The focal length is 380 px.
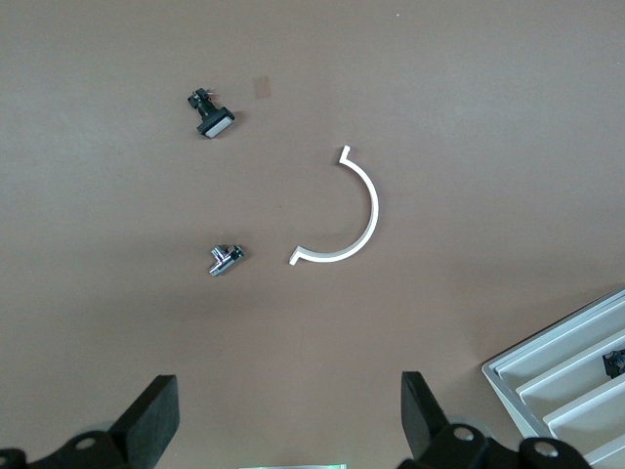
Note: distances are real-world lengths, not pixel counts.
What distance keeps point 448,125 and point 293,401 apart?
51.2 centimetres

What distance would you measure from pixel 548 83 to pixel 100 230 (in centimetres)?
71.1

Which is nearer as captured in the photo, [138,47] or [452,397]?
[138,47]

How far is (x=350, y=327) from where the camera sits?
621mm

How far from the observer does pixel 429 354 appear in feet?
2.067

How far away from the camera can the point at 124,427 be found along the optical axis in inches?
4.52

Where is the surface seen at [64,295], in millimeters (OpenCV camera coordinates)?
(-409, 93, 613)

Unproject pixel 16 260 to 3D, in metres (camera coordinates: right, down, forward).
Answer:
(-0.480, 0.035, 0.602)

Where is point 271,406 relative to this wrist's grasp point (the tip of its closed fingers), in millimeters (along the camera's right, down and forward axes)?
(-65, 228, 486)

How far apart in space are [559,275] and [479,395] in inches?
9.46

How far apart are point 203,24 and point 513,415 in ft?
2.562

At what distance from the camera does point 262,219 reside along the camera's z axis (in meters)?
0.587

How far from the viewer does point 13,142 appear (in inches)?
22.25

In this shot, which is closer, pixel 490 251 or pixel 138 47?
pixel 138 47

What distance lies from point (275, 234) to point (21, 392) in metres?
0.521

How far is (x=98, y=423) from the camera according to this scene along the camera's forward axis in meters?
0.662

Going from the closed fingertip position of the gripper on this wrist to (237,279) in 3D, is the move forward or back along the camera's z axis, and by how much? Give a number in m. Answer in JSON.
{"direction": "forward", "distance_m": 0.442}

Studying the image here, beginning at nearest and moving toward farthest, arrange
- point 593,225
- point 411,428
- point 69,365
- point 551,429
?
point 411,428, point 551,429, point 593,225, point 69,365

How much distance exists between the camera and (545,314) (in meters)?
0.615

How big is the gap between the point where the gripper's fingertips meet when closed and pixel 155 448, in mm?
58

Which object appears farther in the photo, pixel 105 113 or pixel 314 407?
pixel 314 407

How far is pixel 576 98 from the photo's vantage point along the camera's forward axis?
0.549m

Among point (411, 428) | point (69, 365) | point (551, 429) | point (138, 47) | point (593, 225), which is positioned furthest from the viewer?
point (69, 365)

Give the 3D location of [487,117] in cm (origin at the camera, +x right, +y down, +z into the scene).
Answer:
(25.4, -17.9, 55.5)

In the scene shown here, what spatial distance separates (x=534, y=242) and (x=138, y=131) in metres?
0.632

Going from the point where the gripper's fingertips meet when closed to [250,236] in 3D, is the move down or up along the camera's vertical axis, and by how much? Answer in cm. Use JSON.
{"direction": "up", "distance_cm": 6.5}

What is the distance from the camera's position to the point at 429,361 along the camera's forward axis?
0.632m
